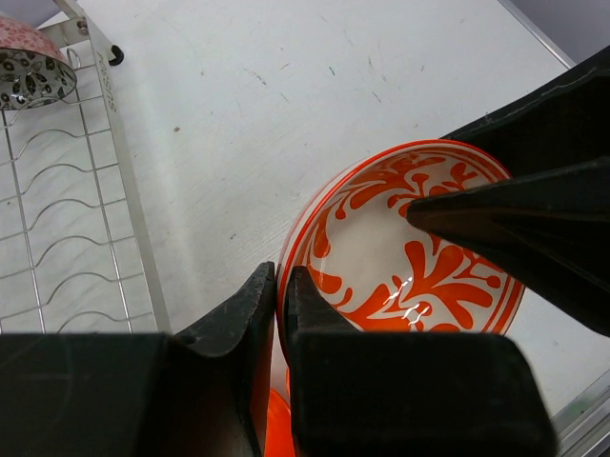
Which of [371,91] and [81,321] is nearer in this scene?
[81,321]

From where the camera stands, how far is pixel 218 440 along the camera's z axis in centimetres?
6.1

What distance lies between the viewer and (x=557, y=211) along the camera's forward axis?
0.316 ft

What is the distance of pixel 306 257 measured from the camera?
0.17 metres

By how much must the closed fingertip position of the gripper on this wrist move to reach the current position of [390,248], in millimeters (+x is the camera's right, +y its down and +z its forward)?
(51, -9, 37)

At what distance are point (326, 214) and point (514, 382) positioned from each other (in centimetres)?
13.5

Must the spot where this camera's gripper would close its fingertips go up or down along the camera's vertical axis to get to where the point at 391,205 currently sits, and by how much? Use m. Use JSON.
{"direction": "up", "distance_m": 0.029}

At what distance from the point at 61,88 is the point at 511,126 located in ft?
1.40

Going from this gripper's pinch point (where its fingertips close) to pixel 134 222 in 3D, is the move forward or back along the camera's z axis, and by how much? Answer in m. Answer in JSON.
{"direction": "forward", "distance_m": 0.187}

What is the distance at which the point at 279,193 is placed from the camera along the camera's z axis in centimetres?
40.9

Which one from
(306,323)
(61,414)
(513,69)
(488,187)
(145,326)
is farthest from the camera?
(513,69)

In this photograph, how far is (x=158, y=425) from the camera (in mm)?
37

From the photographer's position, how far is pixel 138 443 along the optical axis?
3.3 centimetres

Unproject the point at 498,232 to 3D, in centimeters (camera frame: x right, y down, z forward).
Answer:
(6.6, 0.0, 12.2)

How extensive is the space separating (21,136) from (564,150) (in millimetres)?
460

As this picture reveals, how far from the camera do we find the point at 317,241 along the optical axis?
6.66 inches

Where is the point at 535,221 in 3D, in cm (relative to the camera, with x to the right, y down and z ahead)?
(6.9, -0.3, 10.8)

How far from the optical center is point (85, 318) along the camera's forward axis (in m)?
0.35

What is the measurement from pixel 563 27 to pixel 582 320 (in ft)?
1.50

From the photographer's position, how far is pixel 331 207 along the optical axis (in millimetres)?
164

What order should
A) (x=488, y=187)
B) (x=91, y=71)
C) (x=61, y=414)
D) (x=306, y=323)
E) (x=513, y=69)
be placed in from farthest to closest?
(x=513, y=69)
(x=91, y=71)
(x=488, y=187)
(x=306, y=323)
(x=61, y=414)

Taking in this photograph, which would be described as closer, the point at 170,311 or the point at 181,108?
the point at 170,311

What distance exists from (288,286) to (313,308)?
2.3cm

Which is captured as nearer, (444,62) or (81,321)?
(81,321)

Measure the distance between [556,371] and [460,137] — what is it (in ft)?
1.13

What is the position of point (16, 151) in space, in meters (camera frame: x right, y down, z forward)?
(-0.288, -0.082, 0.379)

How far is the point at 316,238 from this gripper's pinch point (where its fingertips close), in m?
0.03
